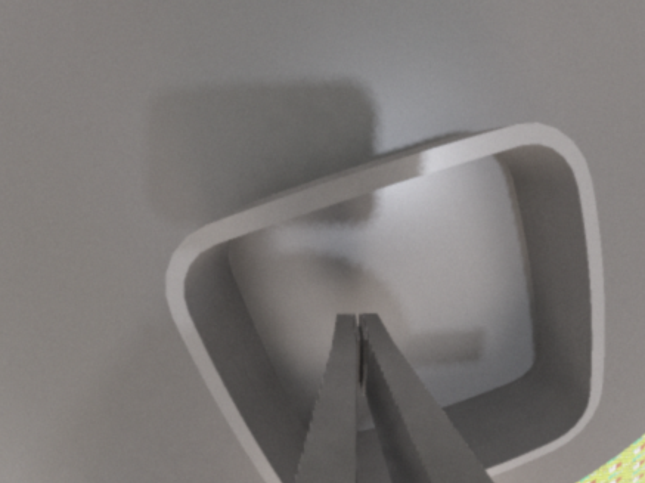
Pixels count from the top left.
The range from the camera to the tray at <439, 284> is 12.7 centimetres.
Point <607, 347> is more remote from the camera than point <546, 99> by 2.1 centimetres.
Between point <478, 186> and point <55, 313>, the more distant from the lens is point <55, 313>.
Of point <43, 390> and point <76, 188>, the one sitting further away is point <43, 390>.
